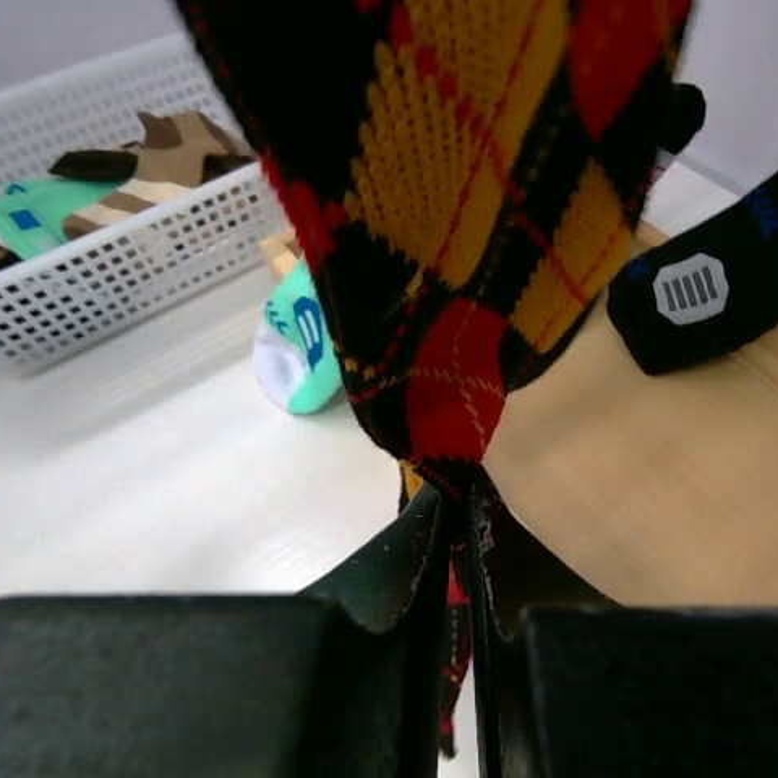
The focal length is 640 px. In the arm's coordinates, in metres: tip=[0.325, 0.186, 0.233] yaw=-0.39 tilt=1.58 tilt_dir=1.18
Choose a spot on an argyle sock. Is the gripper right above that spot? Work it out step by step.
Argyle sock: pixel (443, 211)
Spot straight below the gripper: (481, 714)
Error right in the picture ≈ 0.002 m
Error up in the picture ≈ -0.015 m (as if seen from straight overhead; perspective puts the point's pixel above the landing spot)
Picture right, in the arm's axes = (cos(yaw), sin(yaw)) = (cos(-0.39), sin(-0.39)) = (0.925, -0.380)
Picture up, in the arm's axes = (-sin(yaw), cos(yaw)) = (0.380, 0.925)
Move = error right · picture right + error up · picture up = 0.002 · (0.925, -0.380) + (-0.015) · (0.380, 0.925) = (-0.004, -0.015) m
New position = tip + move = (0.325, 0.186) + (-0.004, -0.015) = (0.321, 0.171) m
Distance to move = √((-0.004)² + (-0.015)²) = 0.016 m
Lined up (within 0.02 m)? 0.016 < 0.02, so yes
